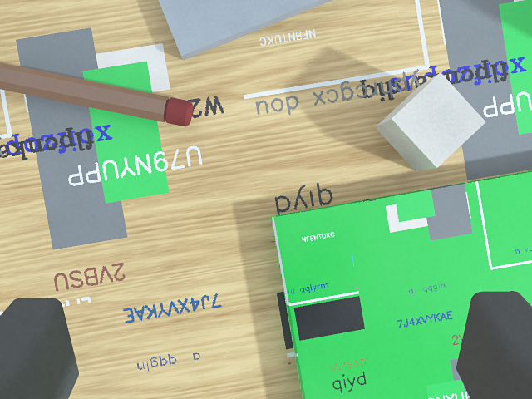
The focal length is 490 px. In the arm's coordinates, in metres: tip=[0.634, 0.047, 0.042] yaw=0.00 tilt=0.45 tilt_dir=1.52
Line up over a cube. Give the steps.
Cube: pixel (431, 124)
Spot straight below the gripper: (260, 258)
Offset right in the image ≈ 0.062 m
Offset up in the image ≈ 0.050 m
Image right, in the arm's axes = (cos(yaw), sin(yaw)) = (cos(0.00), sin(0.00)) = (1.000, 0.000)
Image up, in the arm's axes = (-sin(yaw), cos(yaw)) = (0.000, 1.000)
Move = offset right * image right + offset up * image up = 0.062 * (1.000, 0.000) + 0.050 * (0.000, 1.000) = (0.062, 0.050) m
New position = tip + move = (0.634, 0.047) + (0.062, 0.050) = (0.696, 0.097) m
Length of the move = sqrt(0.062^2 + 0.050^2) = 0.080 m
Lined up to begin with (within 0.02 m)? 0.080 >= 0.02, so no
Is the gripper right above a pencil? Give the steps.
Pencil: pixel (95, 95)
Spot straight below the gripper: (260, 258)
Offset right in the image ≈ -0.062 m
Offset up in the image ≈ 0.065 m
Image right, in the arm's axes = (cos(yaw), sin(yaw)) = (cos(0.00), sin(0.00)) = (1.000, 0.000)
Image up, in the arm's axes = (-sin(yaw), cos(yaw)) = (0.000, 1.000)
Move = offset right * image right + offset up * image up = -0.062 * (1.000, 0.000) + 0.065 * (0.000, 1.000) = (-0.062, 0.065) m
New position = tip + move = (0.634, 0.047) + (-0.062, 0.065) = (0.572, 0.112) m
Length of the move = sqrt((-0.062)^2 + 0.065^2) = 0.090 m
Lined up (within 0.02 m)? 0.090 >= 0.02, so no
